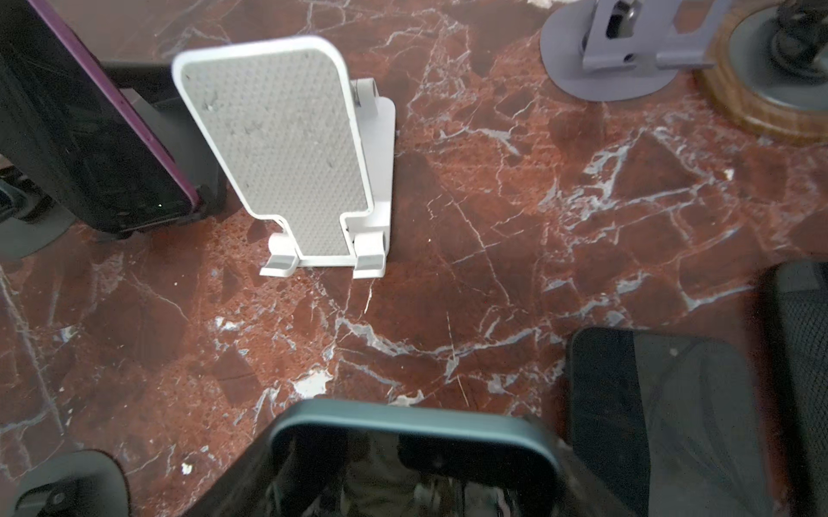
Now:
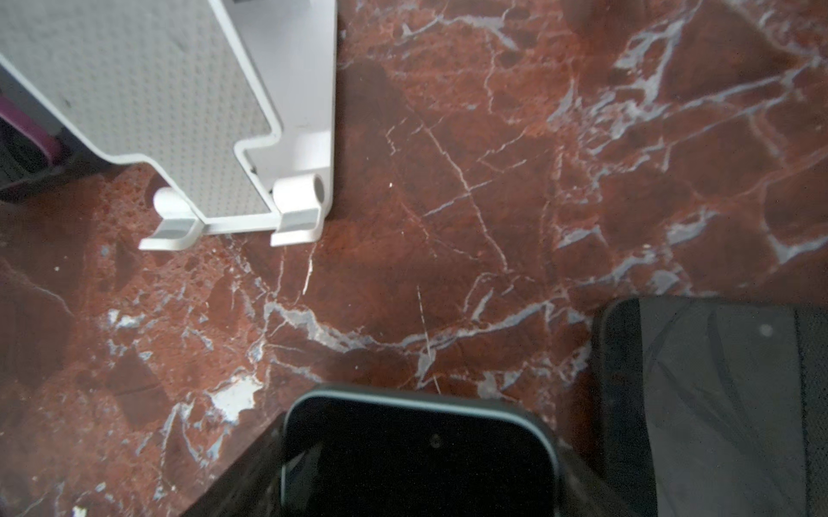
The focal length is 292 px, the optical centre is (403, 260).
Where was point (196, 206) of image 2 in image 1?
[299, 247]
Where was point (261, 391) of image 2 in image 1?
[331, 382]
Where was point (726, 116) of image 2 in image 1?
[655, 211]
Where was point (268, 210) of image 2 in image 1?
[348, 253]
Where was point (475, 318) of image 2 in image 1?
[487, 336]
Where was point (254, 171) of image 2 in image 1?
[347, 229]
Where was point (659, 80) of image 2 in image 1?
[612, 184]
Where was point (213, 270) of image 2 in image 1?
[297, 292]
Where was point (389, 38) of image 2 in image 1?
[430, 139]
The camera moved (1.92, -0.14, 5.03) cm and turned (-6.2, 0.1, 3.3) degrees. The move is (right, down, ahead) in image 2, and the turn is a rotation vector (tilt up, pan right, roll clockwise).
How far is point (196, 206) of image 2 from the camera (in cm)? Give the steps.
Same point in image 1: (299, 247)
Lens distortion: small
With the camera's turn undone = (299, 247) rotated by (6.2, -0.1, -3.3) degrees = (296, 221)
Disparity in x = 296 - 196 = 100 px
Pixels from centre = 296 - 403 = -107 px
Depth = (focal length × move right - pixels from centre × move ahead) / disparity = (292 × 1.92 - (-107) × 5.03) / 100 = (560.64 - (-538.21)) / 100 = 1098.85 / 100 = 11.0 cm
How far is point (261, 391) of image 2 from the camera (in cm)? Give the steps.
Same point in image 1: (331, 382)
Lens distortion: small
With the camera's turn undone = (331, 382) rotated by (6.2, -0.1, -3.3) degrees = (339, 350)
Disparity in x = 339 - 261 = 78 px
Pixels from centre = 339 - 403 = -64 px
Depth = (focal length × move right - pixels from centre × move ahead) / disparity = (292 × 1.92 - (-64) × 5.03) / 78 = (560.64 - (-321.92)) / 78 = 882.56 / 78 = 11.3 cm
